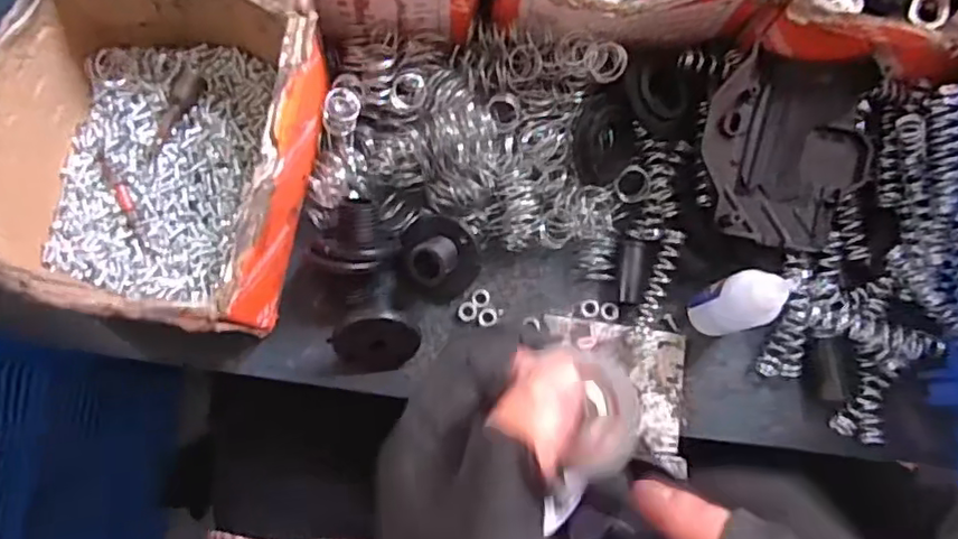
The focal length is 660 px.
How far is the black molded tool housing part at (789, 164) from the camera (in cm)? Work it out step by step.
Opposite edges: (790, 60), (790, 253)
True span ≈ 9.5 cm
Span in pixels = 253 − 60 = 193 px
Depth = focal length × true span ÷ span in pixels = 660 × 9.5 ÷ 193 = 32.5 cm
